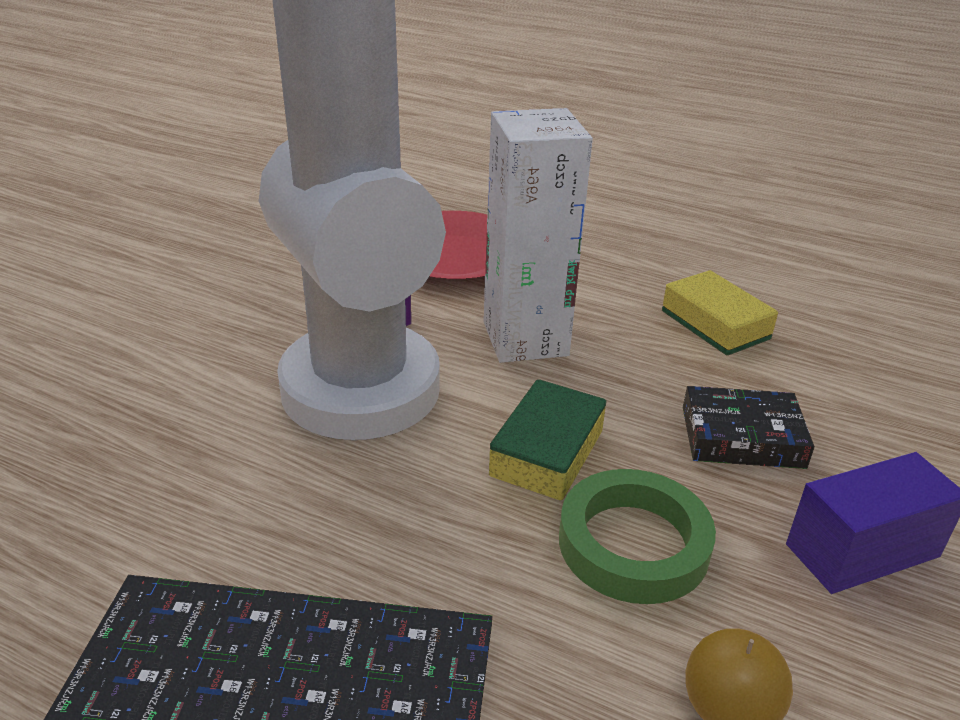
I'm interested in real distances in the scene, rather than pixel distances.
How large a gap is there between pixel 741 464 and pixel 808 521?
107 mm

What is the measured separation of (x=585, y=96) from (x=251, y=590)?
1.13m

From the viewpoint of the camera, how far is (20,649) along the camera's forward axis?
0.54 metres

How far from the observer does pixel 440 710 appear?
504 millimetres

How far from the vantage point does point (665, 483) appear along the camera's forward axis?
2.125ft

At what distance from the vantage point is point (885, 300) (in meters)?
0.93

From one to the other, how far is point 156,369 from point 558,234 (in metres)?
0.39

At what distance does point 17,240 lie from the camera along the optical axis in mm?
986

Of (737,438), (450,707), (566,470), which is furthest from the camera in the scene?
(737,438)

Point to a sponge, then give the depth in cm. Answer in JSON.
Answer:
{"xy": [719, 312], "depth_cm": 83.5}

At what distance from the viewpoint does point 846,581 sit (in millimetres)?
592

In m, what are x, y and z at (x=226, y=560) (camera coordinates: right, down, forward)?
(-0.179, 0.141, 0.605)

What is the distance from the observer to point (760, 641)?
0.50 metres

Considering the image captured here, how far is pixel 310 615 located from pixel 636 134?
989 millimetres

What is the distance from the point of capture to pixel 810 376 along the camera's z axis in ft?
2.65

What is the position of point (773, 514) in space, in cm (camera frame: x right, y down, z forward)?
(22.5, 11.8, 65.8)

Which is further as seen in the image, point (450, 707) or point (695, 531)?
point (695, 531)

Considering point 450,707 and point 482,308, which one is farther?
point 482,308
